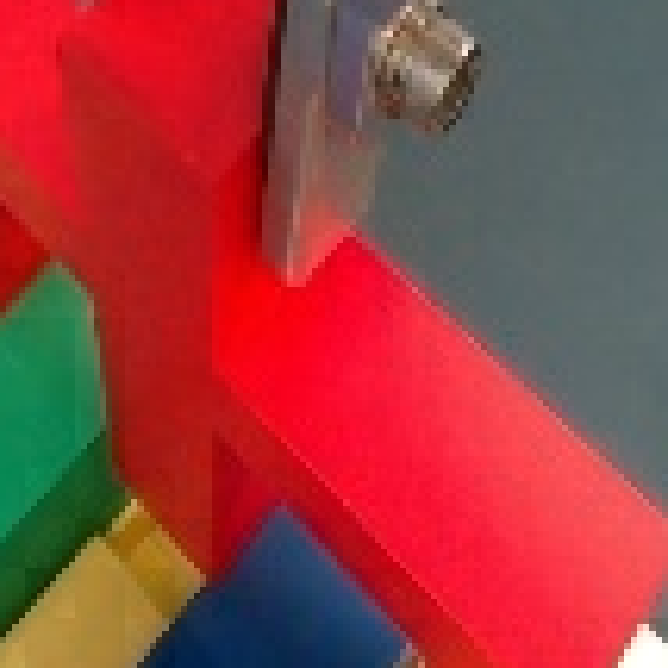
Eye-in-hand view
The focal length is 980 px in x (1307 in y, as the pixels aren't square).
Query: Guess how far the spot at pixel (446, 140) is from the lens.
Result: The depth of the spot at pixel (446, 140) is 15.1 in.
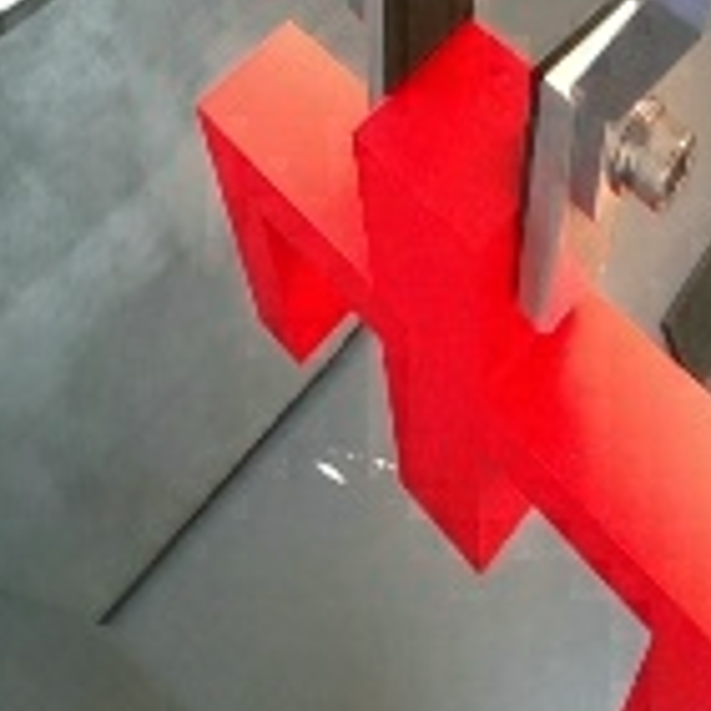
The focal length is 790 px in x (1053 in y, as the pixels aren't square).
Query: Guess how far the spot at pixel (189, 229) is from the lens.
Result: The depth of the spot at pixel (189, 229) is 17.1 in.
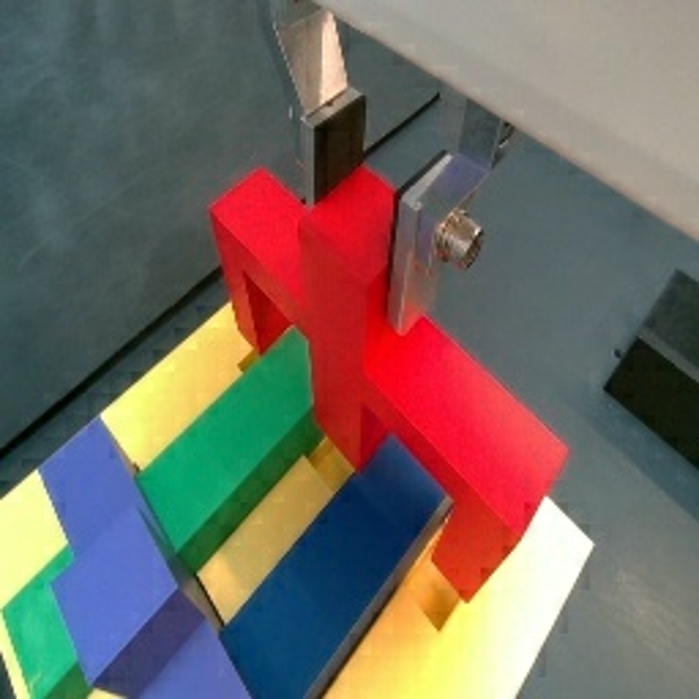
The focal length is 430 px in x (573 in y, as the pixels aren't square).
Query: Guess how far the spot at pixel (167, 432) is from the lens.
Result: The depth of the spot at pixel (167, 432) is 9.6 in.
